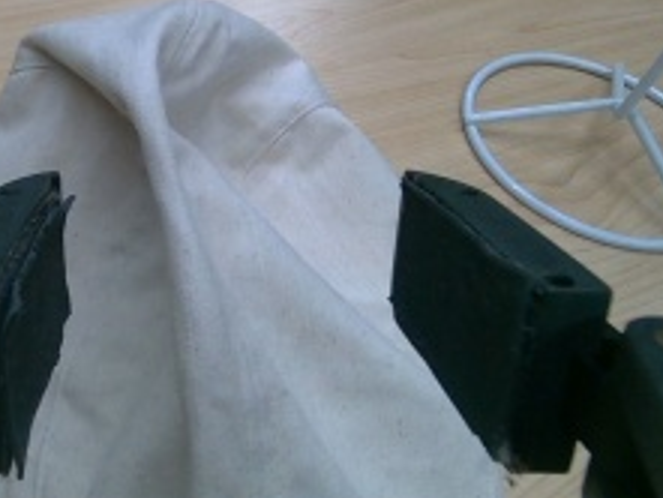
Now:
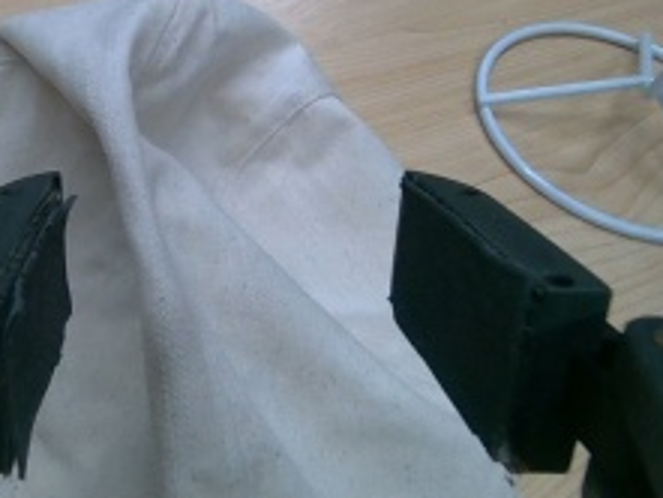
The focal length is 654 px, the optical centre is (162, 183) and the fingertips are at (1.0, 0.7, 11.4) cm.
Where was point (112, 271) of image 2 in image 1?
[131, 253]
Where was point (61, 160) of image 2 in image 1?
[83, 155]
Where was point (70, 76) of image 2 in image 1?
[105, 69]
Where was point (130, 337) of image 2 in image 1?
[151, 307]
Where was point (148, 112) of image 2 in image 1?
[172, 106]
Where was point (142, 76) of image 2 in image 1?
[167, 73]
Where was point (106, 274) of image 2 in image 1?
[125, 256]
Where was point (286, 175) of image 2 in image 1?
[288, 177]
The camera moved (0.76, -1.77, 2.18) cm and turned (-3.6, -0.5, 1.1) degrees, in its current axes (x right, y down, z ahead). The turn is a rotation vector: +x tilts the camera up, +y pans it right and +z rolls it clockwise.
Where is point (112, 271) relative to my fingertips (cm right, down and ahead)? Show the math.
Match in image 1: (131, 253)
Lens distortion: small
Without the rotation = (131, 253) rotated by (3.6, 0.5, -1.1) degrees = (138, 212)
Parallax in y = 212 - 271 = -59 px
Pixels from centre = 212 - 183 = 29 px
Depth = (focal length · move down - pixels from centre · move ahead) / parallax = (654 · (-1.77) - 29 · 2.18) / (-59) = (-1157.58 - 63.22) / (-59) = -1220.8 / (-59) = 20.7 cm
Right of the camera = (x - centre x) · depth / focal length = (112 - 162) · 20.7 / 654 = -1.6 cm
Down from the camera = (y - centre y) · depth / focal length = (271 - 183) · 20.7 / 654 = 2.8 cm
Offset = (right, down, depth) - fingertips = (-1.6, 2.8, 20.7) - (1.0, 0.7, 11.4) = (-2.6, 2.1, 9.3) cm
Is that point where the fingertips would close? no
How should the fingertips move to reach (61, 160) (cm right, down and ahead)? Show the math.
Match in image 1: (83, 155)
Lens distortion: small
Without the rotation = (83, 155) rotated by (3.6, 0.5, -1.1) degrees = (88, 115)
Parallax in y = 115 - 160 = -45 px
Pixels from centre = 115 - 183 = -68 px
Depth = (focal length · move down - pixels from centre · move ahead) / parallax = (654 · (-1.77) - (-68) · 2.18) / (-45) = (-1157.58 - (-148.24)) / (-45) = -1009.34 / (-45) = 22.4 cm
Right of the camera = (x - centre x) · depth / focal length = (61 - 162) · 22.4 / 654 = -3.5 cm
Down from the camera = (y - centre y) · depth / focal length = (160 - 183) · 22.4 / 654 = -0.8 cm
Offset = (right, down, depth) - fingertips = (-3.5, -0.8, 22.4) - (1.0, 0.7, 11.4) = (-4.5, -1.5, 11.0) cm
Is that point where the fingertips would close? no
